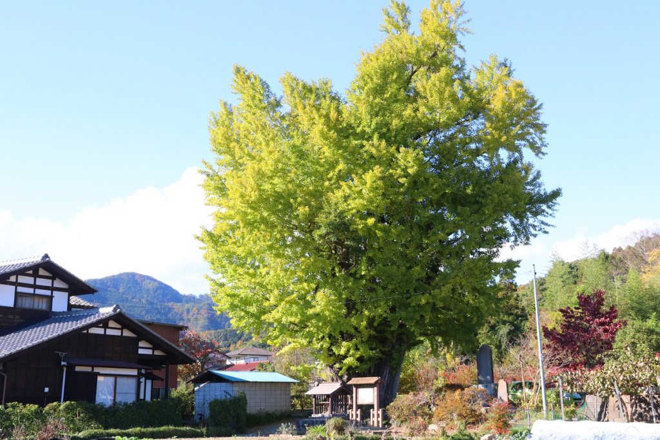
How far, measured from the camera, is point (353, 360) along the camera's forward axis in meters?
23.7

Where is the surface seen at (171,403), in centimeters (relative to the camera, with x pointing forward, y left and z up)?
(2580, 713, -825)

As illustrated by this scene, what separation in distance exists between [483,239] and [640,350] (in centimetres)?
1417

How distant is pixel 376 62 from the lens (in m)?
25.0

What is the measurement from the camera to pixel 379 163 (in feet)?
78.7

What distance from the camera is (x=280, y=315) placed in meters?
23.4

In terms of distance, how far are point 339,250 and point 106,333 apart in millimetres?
11638

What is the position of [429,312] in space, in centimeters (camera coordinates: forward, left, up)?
(2395, -415, -384)

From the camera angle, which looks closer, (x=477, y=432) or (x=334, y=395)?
(x=477, y=432)

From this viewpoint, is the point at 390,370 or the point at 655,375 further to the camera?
the point at 390,370

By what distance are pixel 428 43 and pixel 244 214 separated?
1176 centimetres

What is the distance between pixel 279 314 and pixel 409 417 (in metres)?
6.86

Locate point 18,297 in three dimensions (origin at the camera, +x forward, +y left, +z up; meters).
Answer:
(28.03, 15.20, -3.77)

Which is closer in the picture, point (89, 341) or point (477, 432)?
point (477, 432)

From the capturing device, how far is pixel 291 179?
2425 cm

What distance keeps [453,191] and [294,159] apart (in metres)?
6.95

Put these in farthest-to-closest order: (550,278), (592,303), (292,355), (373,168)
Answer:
1. (550,278)
2. (292,355)
3. (592,303)
4. (373,168)

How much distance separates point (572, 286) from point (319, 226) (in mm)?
42996

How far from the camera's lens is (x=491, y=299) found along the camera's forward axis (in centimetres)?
2466

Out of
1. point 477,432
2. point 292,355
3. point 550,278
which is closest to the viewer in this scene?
point 477,432

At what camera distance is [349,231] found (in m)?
24.2

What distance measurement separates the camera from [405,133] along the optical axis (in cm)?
2489

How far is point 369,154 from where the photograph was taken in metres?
24.4
